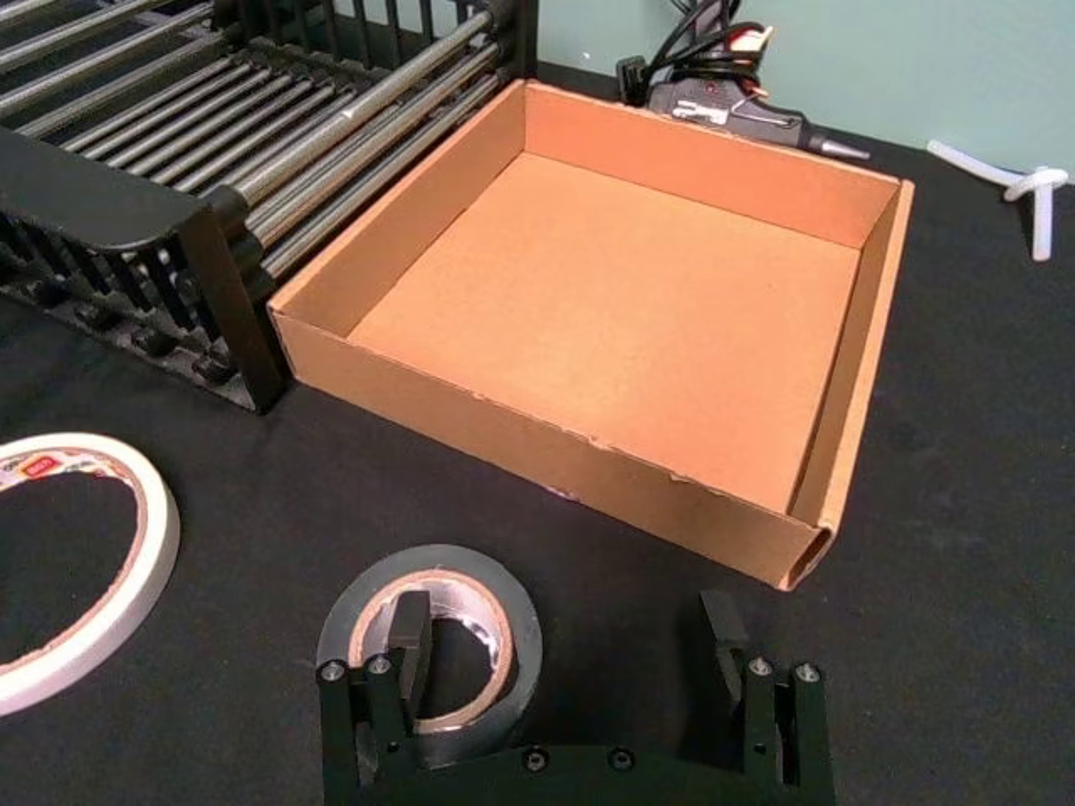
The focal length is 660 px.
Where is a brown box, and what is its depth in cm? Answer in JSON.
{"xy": [555, 454], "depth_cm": 21.6}
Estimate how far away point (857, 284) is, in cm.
29.7
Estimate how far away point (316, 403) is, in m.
0.26
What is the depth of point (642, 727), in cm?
18.5
